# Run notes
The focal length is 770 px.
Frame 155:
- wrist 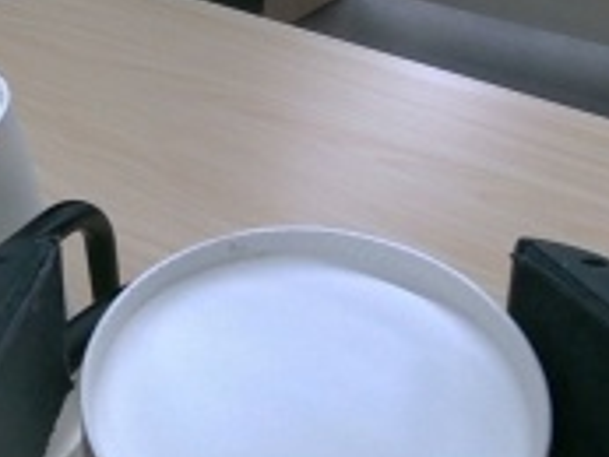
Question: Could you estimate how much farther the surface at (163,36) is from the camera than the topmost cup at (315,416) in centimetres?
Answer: 42.1

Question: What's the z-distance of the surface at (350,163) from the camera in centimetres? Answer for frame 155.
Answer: 39.0

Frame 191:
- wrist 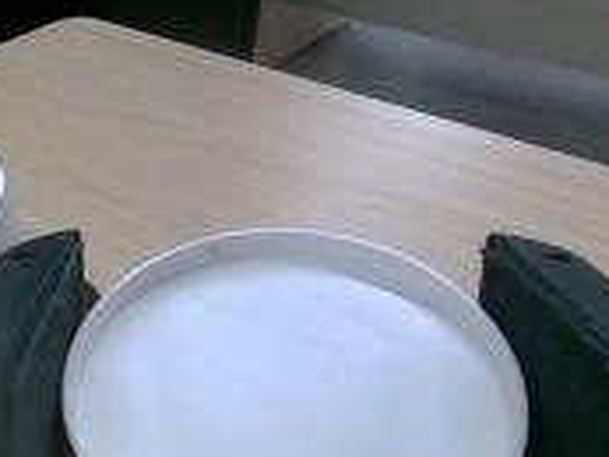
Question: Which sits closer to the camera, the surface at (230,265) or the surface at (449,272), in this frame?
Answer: surface at (230,265)

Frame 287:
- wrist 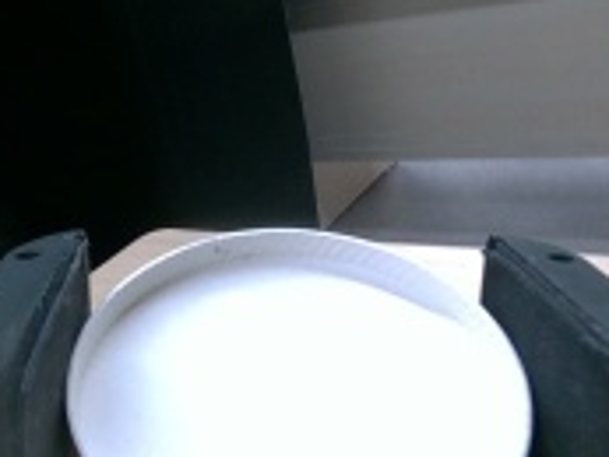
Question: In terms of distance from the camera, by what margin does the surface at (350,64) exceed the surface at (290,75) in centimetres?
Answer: 32.4

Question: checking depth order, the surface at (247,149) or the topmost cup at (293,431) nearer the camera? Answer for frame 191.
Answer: topmost cup at (293,431)

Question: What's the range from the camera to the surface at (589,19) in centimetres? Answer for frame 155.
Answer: 143.6

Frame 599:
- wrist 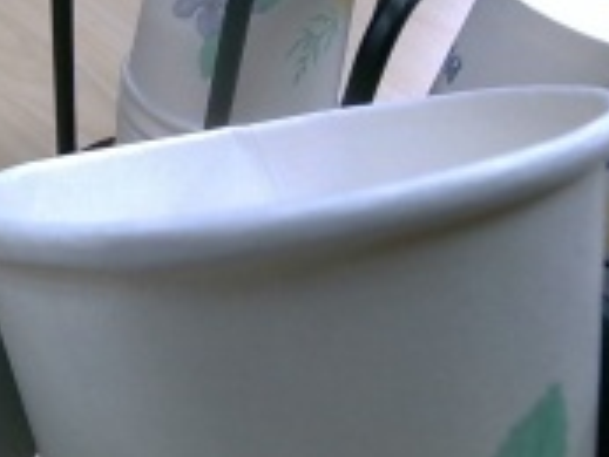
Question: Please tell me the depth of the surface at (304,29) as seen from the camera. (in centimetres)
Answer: 21.0

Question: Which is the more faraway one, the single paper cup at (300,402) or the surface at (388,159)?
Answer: surface at (388,159)

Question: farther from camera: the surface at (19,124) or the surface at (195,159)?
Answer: surface at (19,124)

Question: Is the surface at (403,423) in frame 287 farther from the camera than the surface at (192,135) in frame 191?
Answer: Nope

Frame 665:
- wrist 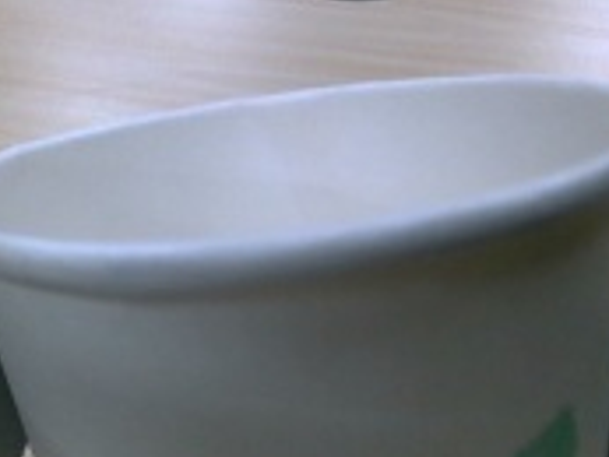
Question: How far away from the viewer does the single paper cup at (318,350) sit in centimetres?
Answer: 5.3

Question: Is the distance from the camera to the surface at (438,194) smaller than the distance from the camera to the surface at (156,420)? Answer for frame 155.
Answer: Nope

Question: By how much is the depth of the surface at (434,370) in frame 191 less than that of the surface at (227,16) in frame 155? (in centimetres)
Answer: 44.2

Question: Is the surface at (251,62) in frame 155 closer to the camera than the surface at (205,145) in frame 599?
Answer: Nope

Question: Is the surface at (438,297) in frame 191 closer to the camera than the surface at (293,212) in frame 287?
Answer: Yep

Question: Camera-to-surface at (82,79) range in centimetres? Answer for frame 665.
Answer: 24.8

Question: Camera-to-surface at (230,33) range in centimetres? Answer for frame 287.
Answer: 139.1

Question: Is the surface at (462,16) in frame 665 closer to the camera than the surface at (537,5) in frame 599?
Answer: Nope

